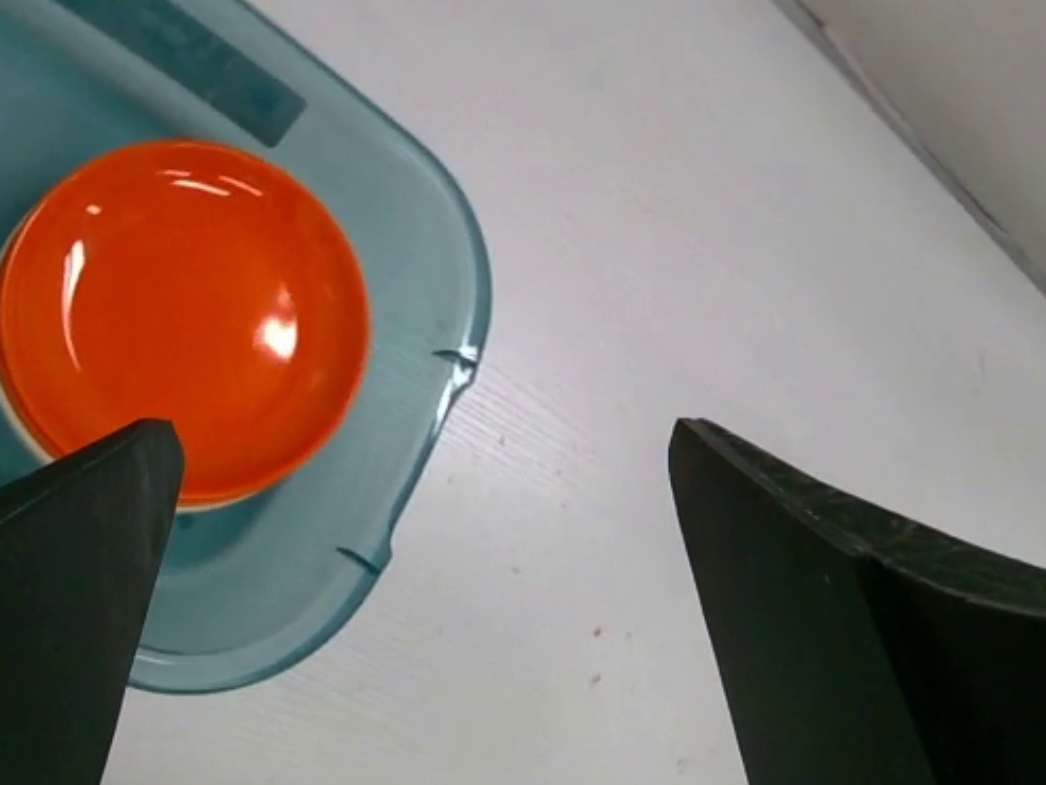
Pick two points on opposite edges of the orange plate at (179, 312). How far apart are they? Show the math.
Physical size ≈ 15.2 cm
Edge pixels: (7, 249), (356, 387)
Apparent size = √((356 - 7)² + (387 - 249)²) = 375 px
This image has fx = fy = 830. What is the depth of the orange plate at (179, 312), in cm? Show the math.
Depth = focal length × physical size / apparent size = 830 × 15.2 / 375 = 33.6 cm
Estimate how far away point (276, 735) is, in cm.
39.4
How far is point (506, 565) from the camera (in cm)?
46.7
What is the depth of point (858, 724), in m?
0.083
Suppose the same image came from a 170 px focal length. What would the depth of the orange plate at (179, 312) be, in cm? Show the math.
Depth = focal length × physical size / apparent size = 170 × 15.2 / 375 = 6.9 cm
